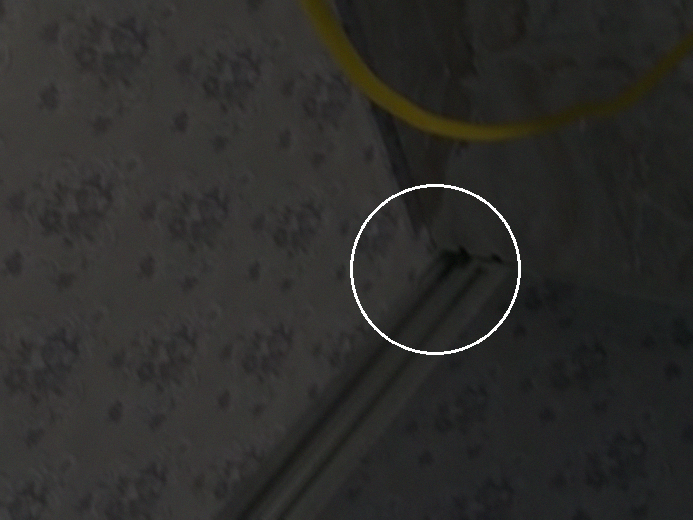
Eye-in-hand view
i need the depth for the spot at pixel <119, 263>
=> 52.6 centimetres.
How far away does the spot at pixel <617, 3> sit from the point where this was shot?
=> 49.5 centimetres.
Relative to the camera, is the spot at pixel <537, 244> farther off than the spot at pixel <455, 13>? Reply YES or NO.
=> YES.
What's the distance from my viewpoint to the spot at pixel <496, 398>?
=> 67.3 centimetres.
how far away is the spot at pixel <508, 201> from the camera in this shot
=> 64.4 centimetres.
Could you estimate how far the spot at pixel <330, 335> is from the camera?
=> 68.0 centimetres.
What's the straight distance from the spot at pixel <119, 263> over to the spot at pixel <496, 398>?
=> 29.2 centimetres.
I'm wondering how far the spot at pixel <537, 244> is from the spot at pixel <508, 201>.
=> 3.8 centimetres.
